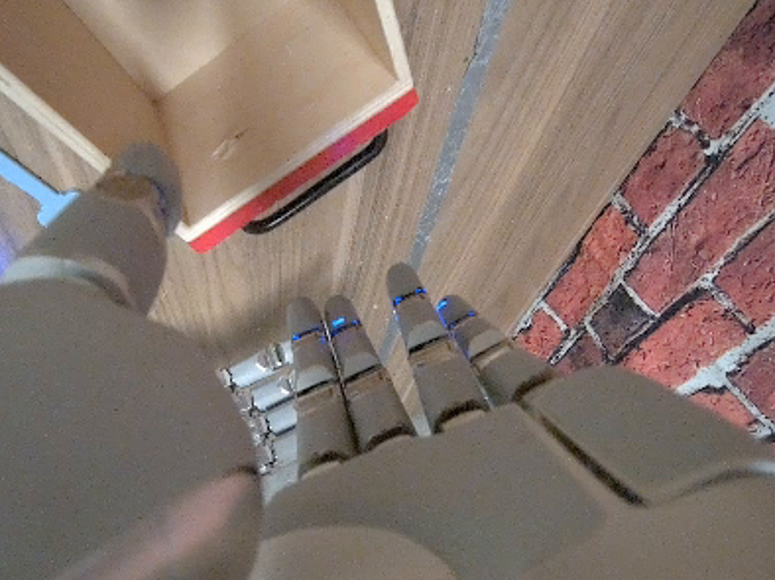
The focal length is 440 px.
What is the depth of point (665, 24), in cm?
33.7
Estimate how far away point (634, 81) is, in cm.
37.2
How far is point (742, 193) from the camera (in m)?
0.402
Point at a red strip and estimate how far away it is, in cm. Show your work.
Pixel: (339, 150)
Endpoints: (195, 249), (417, 97)
Apparent span = sqrt((417 - 195)^2 + (249 - 97)^2) = 269 px
Real span ≈ 11.3 cm
Distance = focal length * real span / apparent span = 440 * 11.3 / 269 = 18.5 cm
